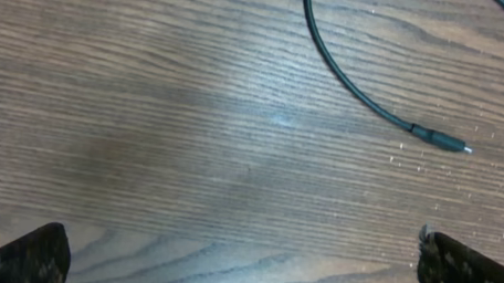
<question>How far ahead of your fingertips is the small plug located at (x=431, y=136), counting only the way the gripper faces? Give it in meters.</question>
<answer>0.130 m forward.</answer>
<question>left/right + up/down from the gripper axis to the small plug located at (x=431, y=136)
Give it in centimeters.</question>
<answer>It's 11.6 cm right and 3.7 cm down.</answer>
